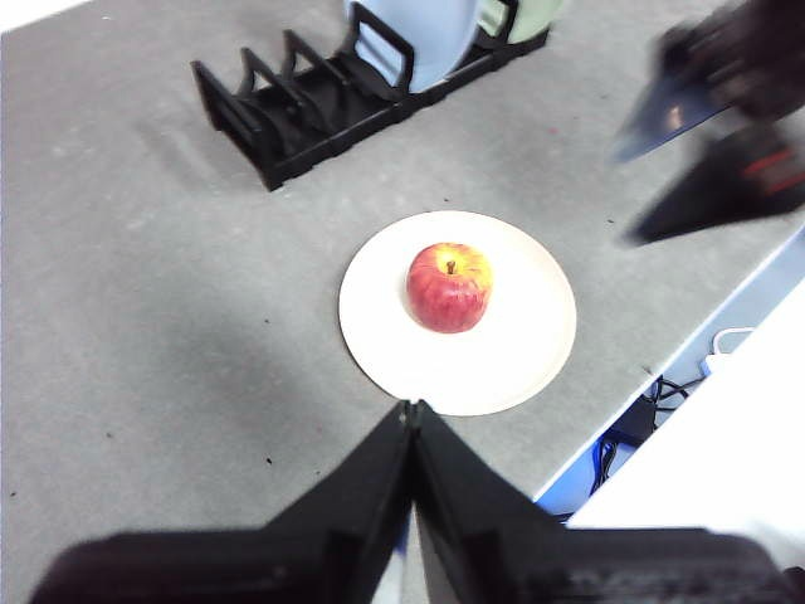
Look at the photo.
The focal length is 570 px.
> Give me the depth of the plate @ x=484, y=370.
475 millimetres
> Give me the depth of the apple @ x=448, y=283.
457 millimetres
> how wide the plate @ x=484, y=370 is?
205 millimetres
> open gripper how much for the apple @ x=448, y=283?
70 millimetres
